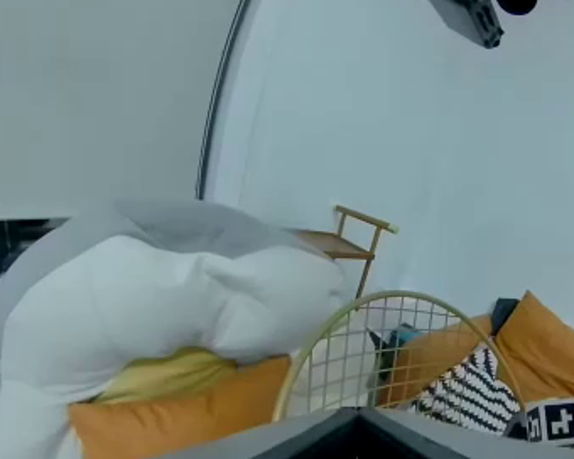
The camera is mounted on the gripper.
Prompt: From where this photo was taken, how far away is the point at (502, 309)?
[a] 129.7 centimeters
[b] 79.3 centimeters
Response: b

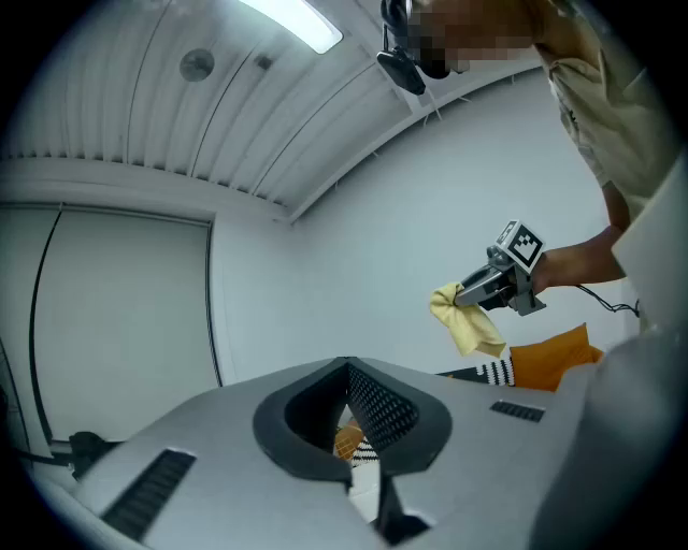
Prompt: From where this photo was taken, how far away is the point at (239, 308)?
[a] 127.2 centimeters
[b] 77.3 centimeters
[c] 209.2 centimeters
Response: a

